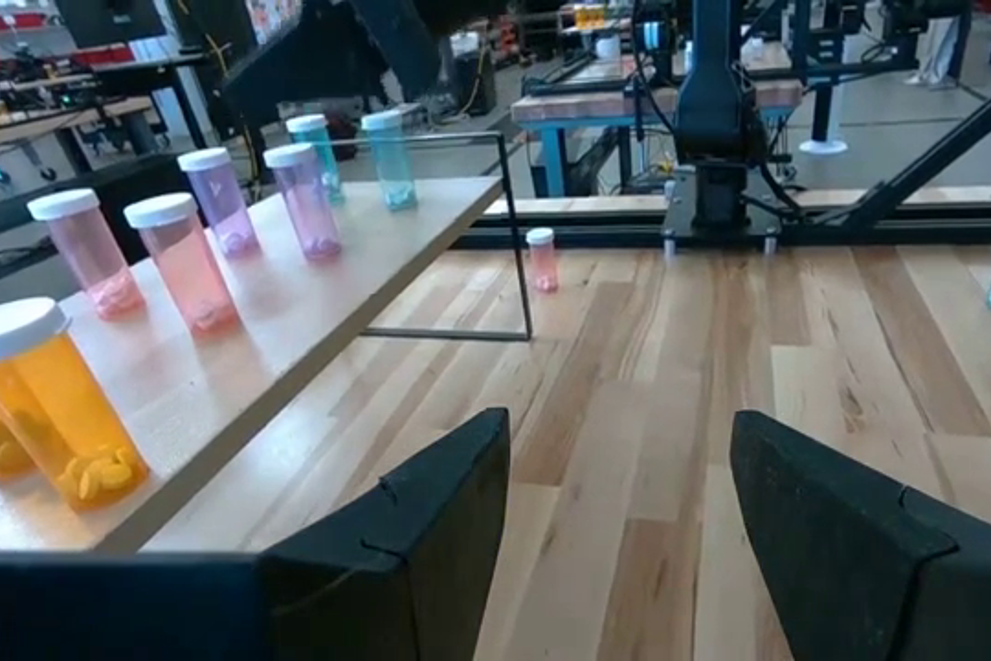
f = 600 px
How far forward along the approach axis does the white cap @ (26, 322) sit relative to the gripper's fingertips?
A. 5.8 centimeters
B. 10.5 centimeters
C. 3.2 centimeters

A

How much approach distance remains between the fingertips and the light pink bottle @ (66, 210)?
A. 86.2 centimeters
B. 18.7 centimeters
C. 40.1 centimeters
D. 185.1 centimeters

B

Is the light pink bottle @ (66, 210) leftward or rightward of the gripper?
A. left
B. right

A

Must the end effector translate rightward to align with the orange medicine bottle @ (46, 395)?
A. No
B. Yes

A

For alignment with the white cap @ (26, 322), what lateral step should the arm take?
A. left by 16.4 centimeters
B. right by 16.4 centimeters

A

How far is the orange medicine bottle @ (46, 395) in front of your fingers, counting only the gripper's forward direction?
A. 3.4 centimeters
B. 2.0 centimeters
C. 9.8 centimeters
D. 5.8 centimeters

D

